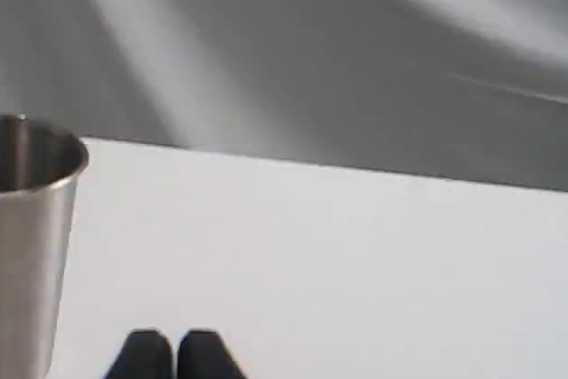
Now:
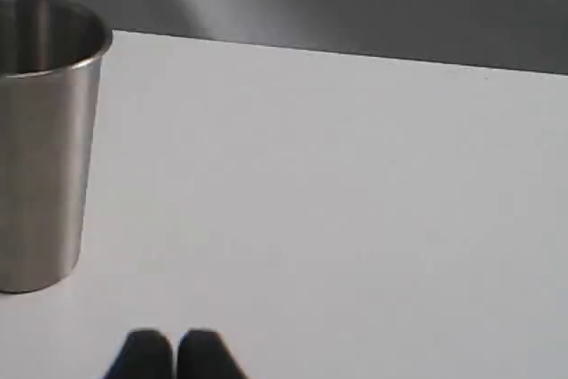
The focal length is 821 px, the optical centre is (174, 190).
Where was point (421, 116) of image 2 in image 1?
[386, 227]
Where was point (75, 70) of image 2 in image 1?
[52, 190]
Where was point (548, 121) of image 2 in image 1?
[507, 234]
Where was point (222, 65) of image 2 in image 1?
[194, 175]
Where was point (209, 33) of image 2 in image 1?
[187, 141]
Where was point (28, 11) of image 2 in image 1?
[9, 133]
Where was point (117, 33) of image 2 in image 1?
[92, 147]
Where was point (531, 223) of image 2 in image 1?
[491, 336]
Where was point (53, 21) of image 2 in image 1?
[33, 142]
